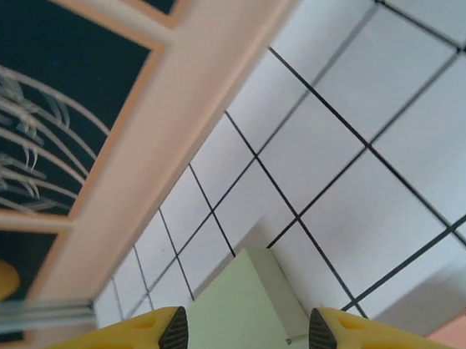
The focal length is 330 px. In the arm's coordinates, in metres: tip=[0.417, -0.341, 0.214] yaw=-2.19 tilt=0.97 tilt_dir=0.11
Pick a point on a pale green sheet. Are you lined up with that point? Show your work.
Pale green sheet: pixel (236, 321)
Going straight down, the gripper lands at: (447, 291)
Error right in the image ≈ -0.182 m
Error up in the image ≈ -0.036 m
Image right, in the arm's axes = (cos(yaw), sin(yaw)) = (cos(-2.19), sin(-2.19)) = (-0.580, -0.814)
Image up, in the arm's axes = (-sin(yaw), cos(yaw)) = (0.814, -0.580)
Move = error right × image right + error up × image up = -0.182 × (-0.580, -0.814) + (-0.036) × (0.814, -0.580) = (0.076, 0.169) m
Goal = tip + move = (0.417, -0.341) + (0.076, 0.169) = (0.493, -0.172) m
Distance to move = √(0.076² + 0.169²) = 0.185 m
Lined up (within 0.02 m)? 0.185 ≥ 0.02, so no
